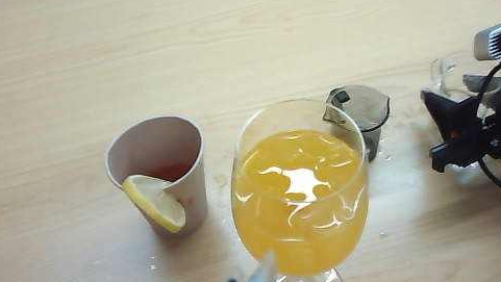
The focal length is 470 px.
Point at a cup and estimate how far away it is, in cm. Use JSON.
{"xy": [161, 146], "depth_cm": 41.1}
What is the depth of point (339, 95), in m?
0.46
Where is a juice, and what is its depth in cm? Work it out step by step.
Pixel: (301, 181)
Edges: (299, 130), (299, 274)
Apparent size = 274 - 130 = 144 px
Actual size ~ 7.8 cm
Distance from the camera = focal length * actual size / apparent size = 470 * 7.8 / 144 = 25.5 cm
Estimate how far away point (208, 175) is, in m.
0.46
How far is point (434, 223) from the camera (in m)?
0.42
